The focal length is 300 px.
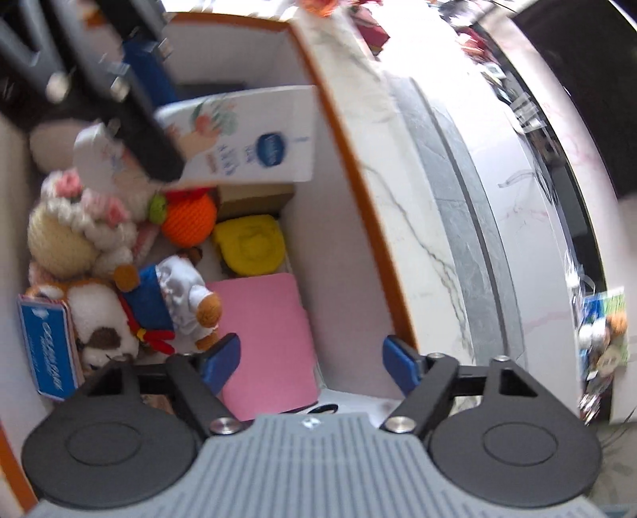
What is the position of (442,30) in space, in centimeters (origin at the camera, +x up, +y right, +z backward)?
(140.3, 76.0, -121.6)

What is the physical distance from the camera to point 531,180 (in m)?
1.071

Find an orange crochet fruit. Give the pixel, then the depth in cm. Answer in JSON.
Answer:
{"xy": [191, 219], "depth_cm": 20.5}

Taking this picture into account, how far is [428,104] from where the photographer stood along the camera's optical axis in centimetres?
129.4

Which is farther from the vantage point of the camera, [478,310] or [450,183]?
[450,183]

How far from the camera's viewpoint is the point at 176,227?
20.2 centimetres

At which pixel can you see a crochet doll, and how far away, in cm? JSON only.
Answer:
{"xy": [72, 235], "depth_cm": 13.7}

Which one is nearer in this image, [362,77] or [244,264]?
[244,264]

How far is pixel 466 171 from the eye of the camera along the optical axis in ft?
4.137

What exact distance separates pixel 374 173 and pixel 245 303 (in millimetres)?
230

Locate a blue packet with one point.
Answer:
(48,351)

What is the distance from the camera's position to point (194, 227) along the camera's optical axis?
0.686 ft

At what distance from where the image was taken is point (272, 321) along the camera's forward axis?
0.790ft

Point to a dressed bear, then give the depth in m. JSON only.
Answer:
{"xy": [175, 295], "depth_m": 0.170}

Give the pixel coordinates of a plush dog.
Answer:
(100, 319)

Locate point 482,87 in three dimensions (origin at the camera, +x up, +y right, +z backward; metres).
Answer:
(0.944, 0.877, -1.153)

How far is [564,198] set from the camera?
44.90 inches

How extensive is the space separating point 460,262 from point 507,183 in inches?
22.11

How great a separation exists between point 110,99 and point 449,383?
0.148 metres

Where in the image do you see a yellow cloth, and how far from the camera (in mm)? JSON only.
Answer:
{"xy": [251, 247], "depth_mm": 250}

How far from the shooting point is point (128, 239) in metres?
0.170

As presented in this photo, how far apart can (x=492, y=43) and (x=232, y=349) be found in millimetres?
2115

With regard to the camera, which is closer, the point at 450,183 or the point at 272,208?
the point at 272,208
